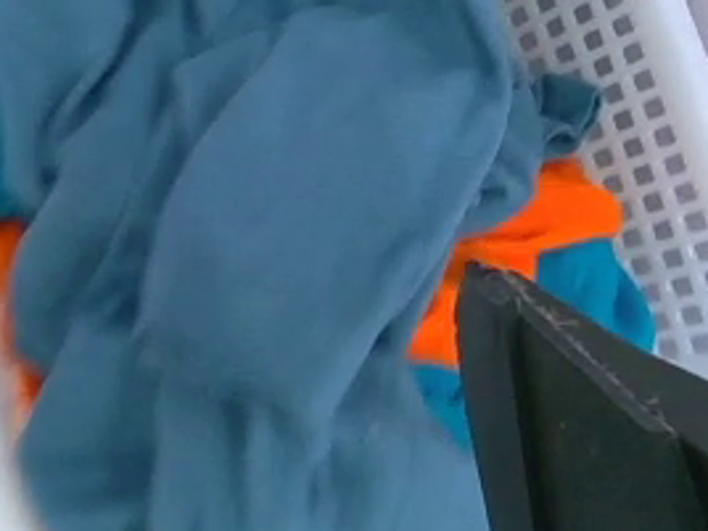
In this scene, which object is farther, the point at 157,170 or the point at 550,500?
the point at 157,170

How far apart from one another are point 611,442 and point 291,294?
152mm

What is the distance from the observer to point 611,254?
35.4cm

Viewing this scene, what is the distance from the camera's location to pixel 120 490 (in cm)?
25.6

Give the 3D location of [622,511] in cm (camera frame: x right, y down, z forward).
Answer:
(2.4, 2.2, 9.8)

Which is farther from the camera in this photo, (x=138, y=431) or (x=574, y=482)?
(x=138, y=431)

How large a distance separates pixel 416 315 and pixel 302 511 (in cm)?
5.9

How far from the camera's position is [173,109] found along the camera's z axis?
0.872 ft

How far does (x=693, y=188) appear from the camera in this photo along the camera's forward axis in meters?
0.366

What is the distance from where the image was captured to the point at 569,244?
13.53 inches

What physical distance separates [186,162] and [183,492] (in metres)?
0.079

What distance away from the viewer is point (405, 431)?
25.9 centimetres

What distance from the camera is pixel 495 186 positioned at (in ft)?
0.979

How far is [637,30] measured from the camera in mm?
368

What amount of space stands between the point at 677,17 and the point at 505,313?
0.261m

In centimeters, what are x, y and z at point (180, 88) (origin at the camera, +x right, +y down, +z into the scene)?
(-4.6, -4.6, 26.7)

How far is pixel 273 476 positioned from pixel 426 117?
3.78 inches

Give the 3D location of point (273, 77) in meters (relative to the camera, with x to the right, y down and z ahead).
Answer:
(-0.021, -0.048, 0.261)

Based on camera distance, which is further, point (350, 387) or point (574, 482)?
point (350, 387)

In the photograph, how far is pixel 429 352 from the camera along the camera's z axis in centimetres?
29.9
